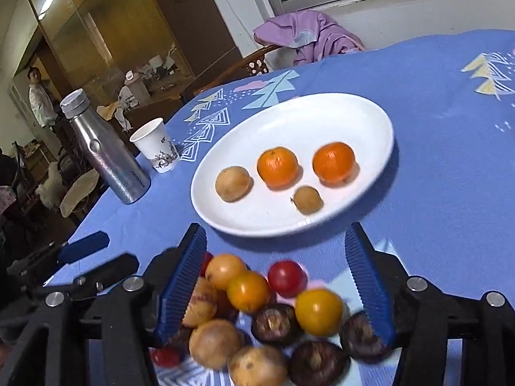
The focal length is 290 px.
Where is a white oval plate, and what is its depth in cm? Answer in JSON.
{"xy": [307, 123], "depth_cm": 42.2}
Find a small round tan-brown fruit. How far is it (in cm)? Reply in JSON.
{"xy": [217, 340], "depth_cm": 17.9}
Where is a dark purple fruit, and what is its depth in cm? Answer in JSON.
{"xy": [358, 340], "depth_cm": 15.9}
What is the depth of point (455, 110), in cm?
32.5
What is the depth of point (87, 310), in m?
0.065
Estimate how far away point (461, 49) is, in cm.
43.2
